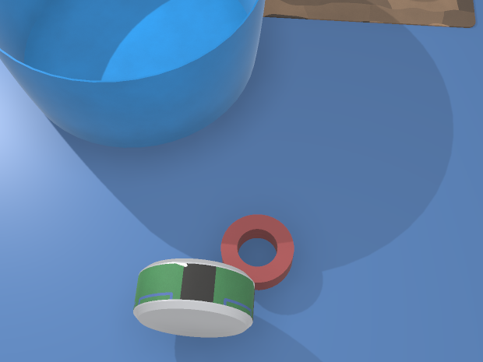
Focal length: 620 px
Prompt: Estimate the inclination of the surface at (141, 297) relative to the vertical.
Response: 36 degrees

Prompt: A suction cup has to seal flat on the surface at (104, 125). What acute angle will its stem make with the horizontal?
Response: 6 degrees

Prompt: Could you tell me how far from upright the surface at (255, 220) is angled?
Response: 90 degrees

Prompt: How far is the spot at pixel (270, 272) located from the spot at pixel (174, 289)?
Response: 98 millimeters

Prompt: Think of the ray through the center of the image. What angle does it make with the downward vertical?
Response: 28 degrees

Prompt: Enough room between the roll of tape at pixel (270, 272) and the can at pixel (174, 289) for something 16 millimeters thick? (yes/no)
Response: No

